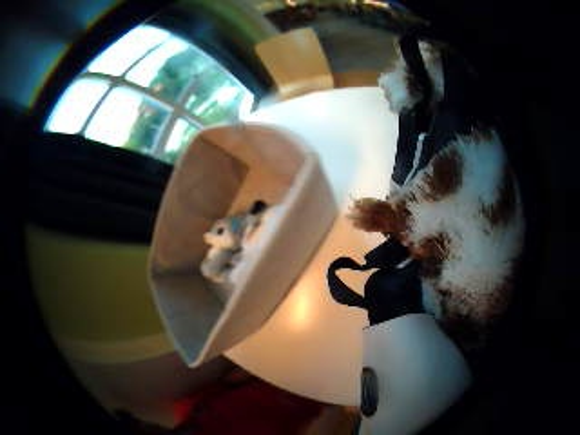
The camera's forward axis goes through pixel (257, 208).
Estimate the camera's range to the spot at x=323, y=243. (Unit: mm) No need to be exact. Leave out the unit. 220
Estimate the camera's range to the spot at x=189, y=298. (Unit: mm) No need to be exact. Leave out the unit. 258
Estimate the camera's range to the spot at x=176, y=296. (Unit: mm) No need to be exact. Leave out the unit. 247
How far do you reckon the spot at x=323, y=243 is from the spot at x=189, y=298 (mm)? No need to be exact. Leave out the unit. 301
